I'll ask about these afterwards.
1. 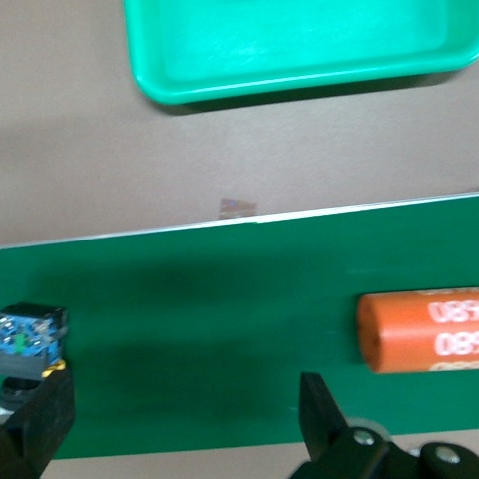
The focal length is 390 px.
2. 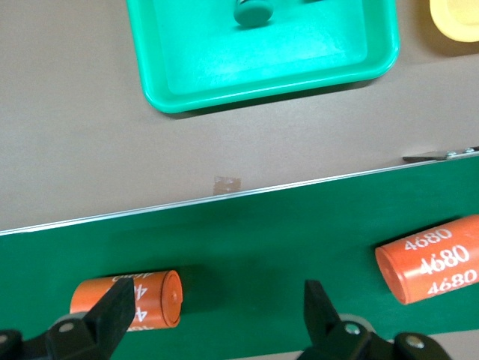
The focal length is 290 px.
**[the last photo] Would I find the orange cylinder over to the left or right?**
Right.

